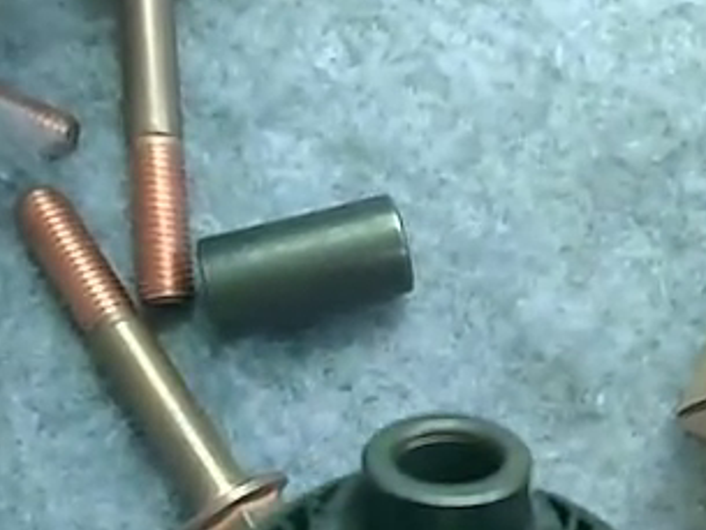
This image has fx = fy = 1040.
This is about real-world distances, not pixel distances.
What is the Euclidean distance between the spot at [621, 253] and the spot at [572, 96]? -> 3.2 cm.
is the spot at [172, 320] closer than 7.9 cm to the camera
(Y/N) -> N.
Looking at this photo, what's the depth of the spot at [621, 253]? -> 18.9 cm.
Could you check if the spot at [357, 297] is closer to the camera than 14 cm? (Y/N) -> N.
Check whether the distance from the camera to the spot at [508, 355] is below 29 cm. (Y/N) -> Y.
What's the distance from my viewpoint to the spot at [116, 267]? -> 19.5 cm.
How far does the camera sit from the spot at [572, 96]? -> 19.6 cm.
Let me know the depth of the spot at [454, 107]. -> 19.7 cm.
